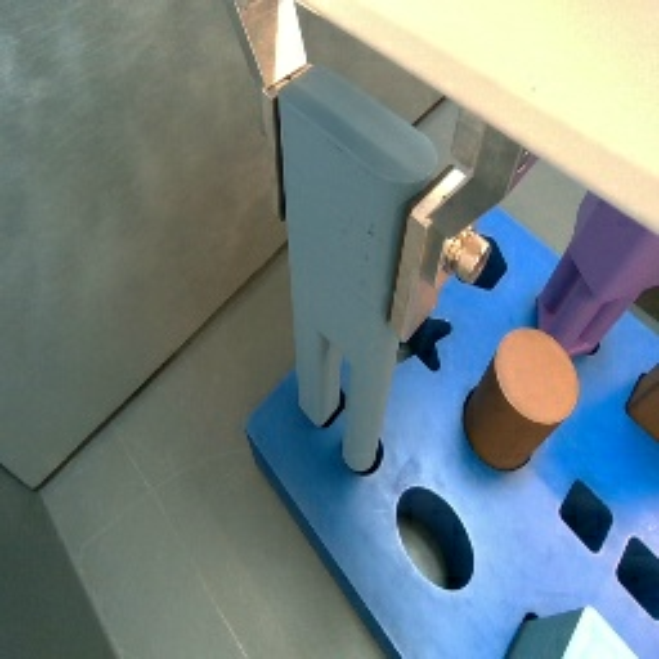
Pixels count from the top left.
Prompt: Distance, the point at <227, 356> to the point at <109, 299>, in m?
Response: 0.089 metres

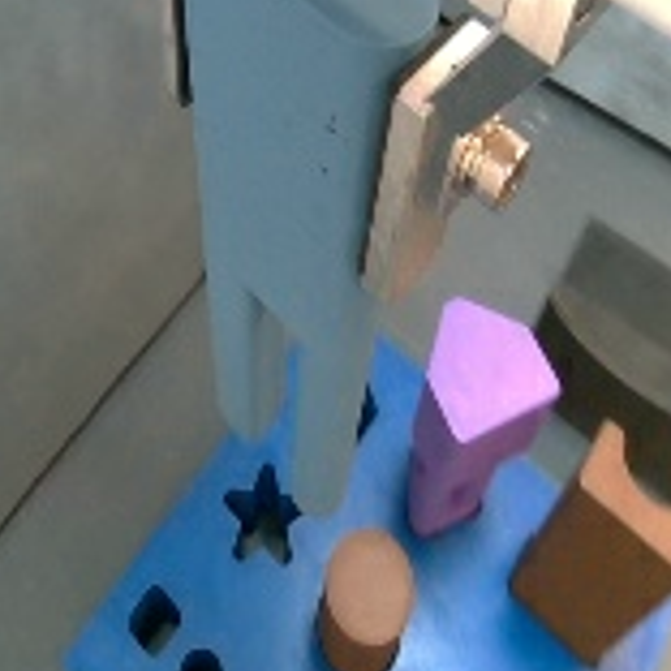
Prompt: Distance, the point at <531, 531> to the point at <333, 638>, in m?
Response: 0.128 metres

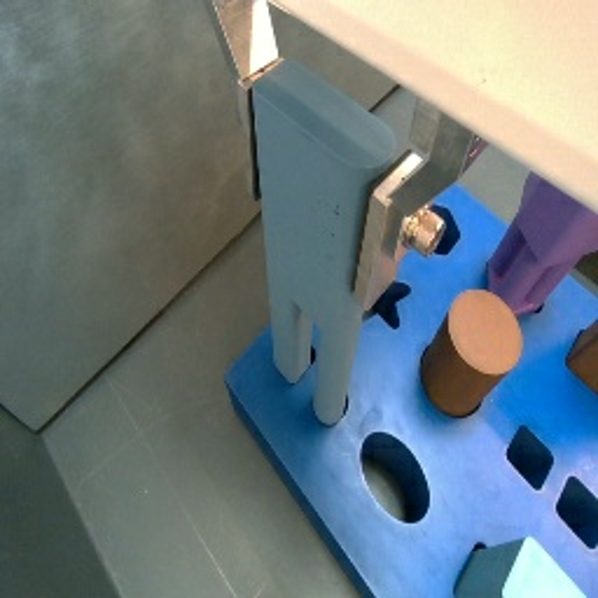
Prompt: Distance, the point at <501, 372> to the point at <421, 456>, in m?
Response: 0.062 metres

